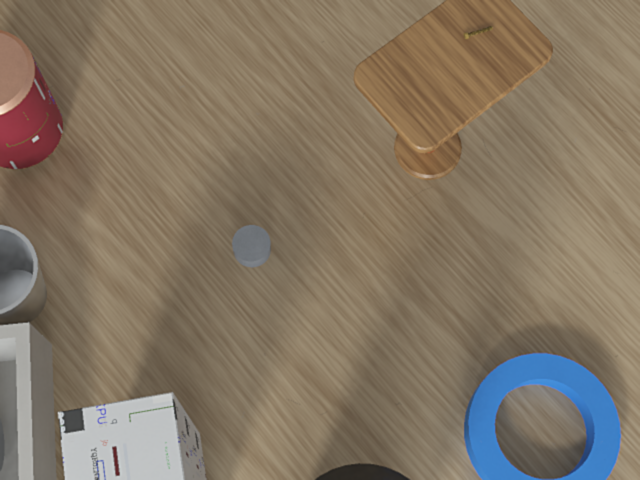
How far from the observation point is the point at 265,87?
2.975 ft

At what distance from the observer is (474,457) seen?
0.794 meters

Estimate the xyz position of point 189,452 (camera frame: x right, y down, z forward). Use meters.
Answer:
(-0.085, 0.138, 0.686)

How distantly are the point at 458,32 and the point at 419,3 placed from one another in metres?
0.198

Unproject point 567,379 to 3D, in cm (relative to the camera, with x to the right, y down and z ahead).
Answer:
(19.0, 10.7, 81.0)

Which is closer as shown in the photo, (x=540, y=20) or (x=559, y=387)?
(x=559, y=387)

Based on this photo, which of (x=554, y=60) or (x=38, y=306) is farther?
(x=554, y=60)

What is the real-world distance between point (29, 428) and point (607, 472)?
0.424m

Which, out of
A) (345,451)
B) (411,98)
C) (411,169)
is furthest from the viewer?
(411,169)

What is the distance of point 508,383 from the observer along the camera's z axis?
0.808 metres

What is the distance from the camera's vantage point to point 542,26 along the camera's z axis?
93.1 centimetres

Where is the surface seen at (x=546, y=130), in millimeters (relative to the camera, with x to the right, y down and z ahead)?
(193, -93, 900)

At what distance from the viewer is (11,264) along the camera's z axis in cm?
83.9

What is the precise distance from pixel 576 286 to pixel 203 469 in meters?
0.332

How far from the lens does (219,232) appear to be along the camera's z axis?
86.6 cm

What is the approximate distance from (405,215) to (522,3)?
0.228 meters

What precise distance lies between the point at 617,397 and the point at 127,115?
46.4 centimetres

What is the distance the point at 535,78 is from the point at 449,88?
20.8 cm

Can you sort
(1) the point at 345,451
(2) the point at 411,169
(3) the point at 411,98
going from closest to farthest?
(3) the point at 411,98 < (1) the point at 345,451 < (2) the point at 411,169

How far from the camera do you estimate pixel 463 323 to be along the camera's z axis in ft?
2.777

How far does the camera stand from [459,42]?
0.745m

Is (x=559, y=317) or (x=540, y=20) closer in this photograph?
(x=559, y=317)

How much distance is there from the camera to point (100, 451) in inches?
24.51
